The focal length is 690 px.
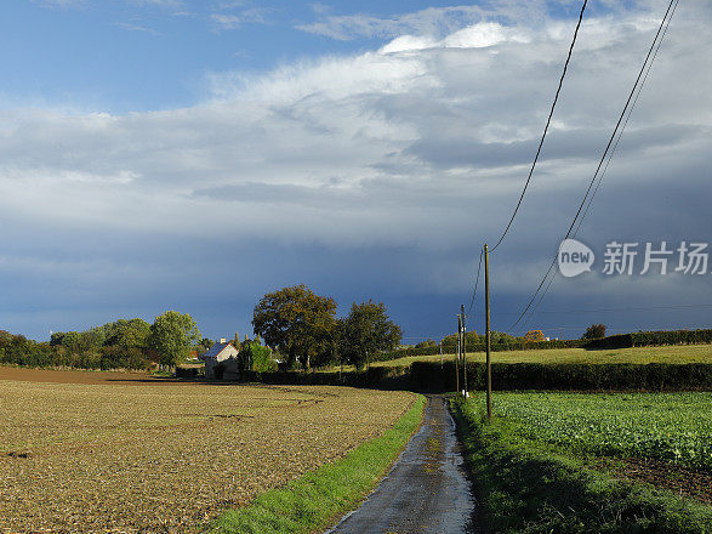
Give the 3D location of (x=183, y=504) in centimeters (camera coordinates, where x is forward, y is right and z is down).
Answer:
(1698, -427, 588)

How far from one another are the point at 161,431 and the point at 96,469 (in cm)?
1493

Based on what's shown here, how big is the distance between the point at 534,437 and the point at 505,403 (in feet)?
102

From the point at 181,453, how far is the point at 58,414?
25.3 meters

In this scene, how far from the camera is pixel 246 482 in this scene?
20.3 meters

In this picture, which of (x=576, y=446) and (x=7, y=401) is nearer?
(x=576, y=446)

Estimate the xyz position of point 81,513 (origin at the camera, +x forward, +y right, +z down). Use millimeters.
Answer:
(15682, -6296, 5671)

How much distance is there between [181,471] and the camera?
74.3ft

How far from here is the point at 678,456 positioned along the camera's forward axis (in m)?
23.7

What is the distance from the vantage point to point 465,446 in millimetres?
35338

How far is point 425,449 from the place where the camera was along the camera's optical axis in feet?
112

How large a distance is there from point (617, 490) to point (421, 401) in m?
64.5

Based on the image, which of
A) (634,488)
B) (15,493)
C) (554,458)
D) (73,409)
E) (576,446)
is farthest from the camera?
(73,409)

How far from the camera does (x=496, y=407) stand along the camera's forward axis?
58.8 meters

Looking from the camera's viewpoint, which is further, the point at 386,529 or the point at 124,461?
the point at 124,461

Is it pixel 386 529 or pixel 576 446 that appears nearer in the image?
pixel 386 529

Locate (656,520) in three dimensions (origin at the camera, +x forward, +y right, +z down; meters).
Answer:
(12.30, 5.32, 4.48)

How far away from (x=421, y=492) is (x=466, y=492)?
4.80ft

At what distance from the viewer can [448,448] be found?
34.9 metres

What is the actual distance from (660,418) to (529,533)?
97.5 feet

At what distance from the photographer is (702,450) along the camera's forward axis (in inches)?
944

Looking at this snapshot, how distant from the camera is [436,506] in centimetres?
1944

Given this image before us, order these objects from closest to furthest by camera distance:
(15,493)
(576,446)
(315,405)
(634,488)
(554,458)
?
(634,488)
(15,493)
(554,458)
(576,446)
(315,405)
